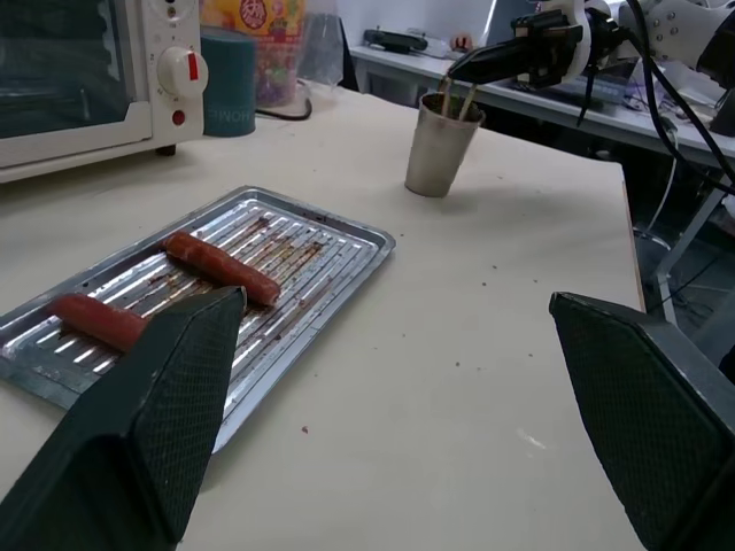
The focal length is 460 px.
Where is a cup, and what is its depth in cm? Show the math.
Location: (442, 138)
Opposite edges: (435, 196), (455, 97)
Apparent size = sqrt((455 - 435)^2 + (196 - 97)^2) = 101 px
Actual size ≈ 9.3 cm
Depth = focal length * actual size / apparent size = 460 * 9.3 / 101 = 42.4 cm
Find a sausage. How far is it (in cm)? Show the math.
Location: (185, 247)
Opposite edges: (215, 281), (229, 256)
Apparent size = sqrt((229 - 215)^2 + (281 - 256)^2) = 29 px
Actual size ≈ 1.7 cm
Depth = focal length * actual size / apparent size = 460 * 1.7 / 29 = 27.0 cm
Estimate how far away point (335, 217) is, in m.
0.356
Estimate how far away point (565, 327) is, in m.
0.095
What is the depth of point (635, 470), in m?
0.072
